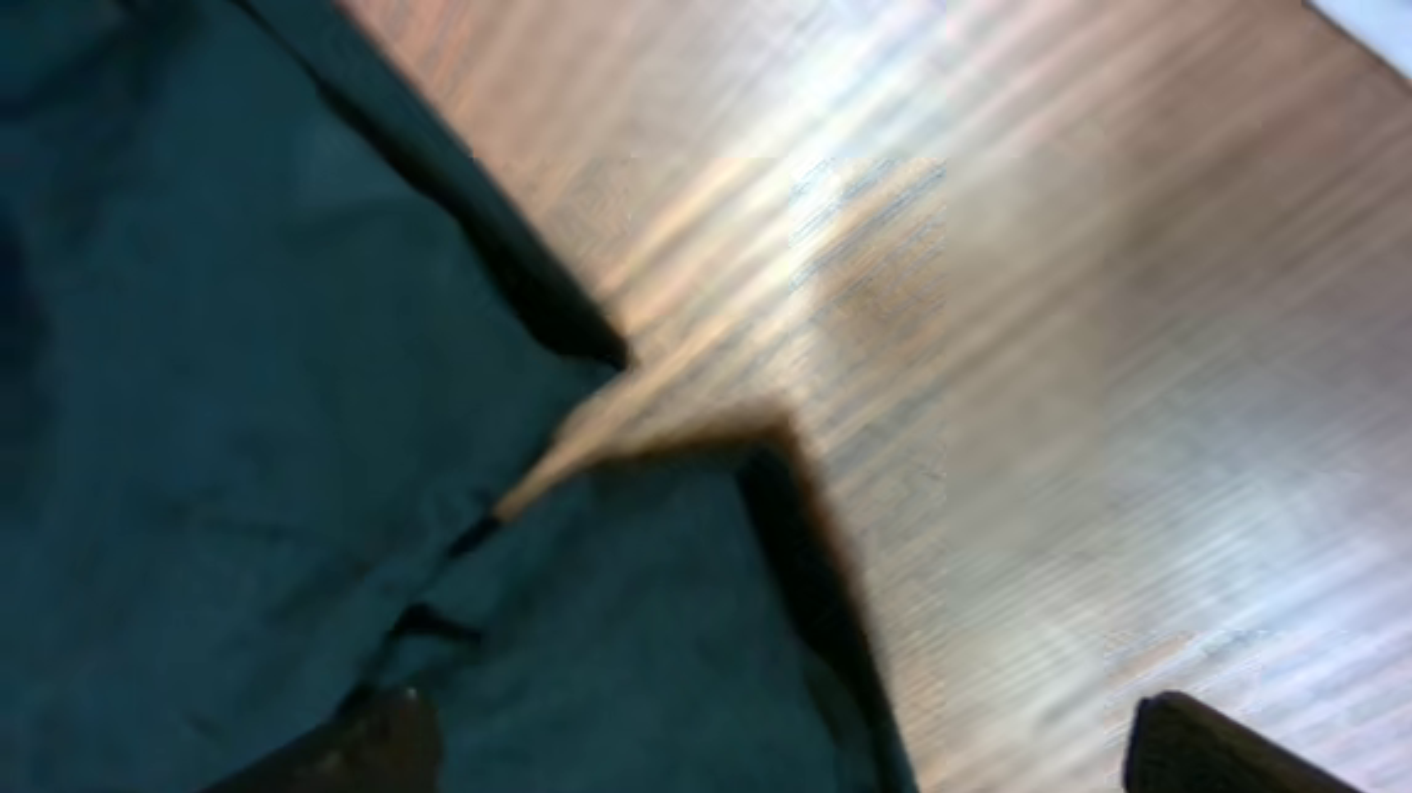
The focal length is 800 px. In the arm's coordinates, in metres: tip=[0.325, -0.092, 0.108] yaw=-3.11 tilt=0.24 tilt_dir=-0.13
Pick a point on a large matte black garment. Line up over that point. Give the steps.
Large matte black garment: pixel (309, 346)
Where the gripper would land: (895, 407)
Error right in the image ≈ -0.170 m
Error up in the image ≈ 0.005 m
Image right, in the arm's axes = (cos(yaw), sin(yaw)) = (cos(-3.11), sin(-3.11)) = (-1.000, -0.032)
Image up, in the arm's axes = (-sin(yaw), cos(yaw)) = (0.032, -1.000)
Move = error right × image right + error up × image up = -0.170 × (-1.000, -0.032) + 0.005 × (0.032, -1.000) = (0.170, 0.000) m
Goal = tip + move = (0.325, -0.092) + (0.170, 0.000) = (0.495, -0.092) m
Length of the move = √(0.170² + 0.000²) = 0.170 m
Already lined up (within 0.02 m)? 0.170 ≥ 0.02, so no
